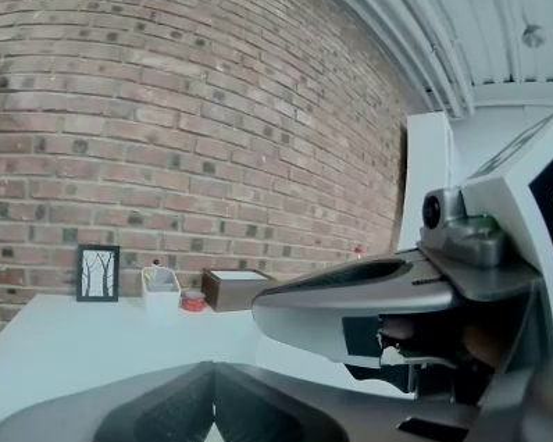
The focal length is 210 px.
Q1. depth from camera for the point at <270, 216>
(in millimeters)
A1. approx. 757 mm

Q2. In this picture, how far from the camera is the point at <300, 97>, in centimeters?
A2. approx. 82.8 cm

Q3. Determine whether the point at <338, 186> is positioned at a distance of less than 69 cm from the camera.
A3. no

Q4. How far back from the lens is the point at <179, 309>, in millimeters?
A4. approx. 471 mm

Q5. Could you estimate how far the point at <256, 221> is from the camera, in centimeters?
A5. approx. 72.1 cm

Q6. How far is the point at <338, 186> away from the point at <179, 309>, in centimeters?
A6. approx. 83.6 cm

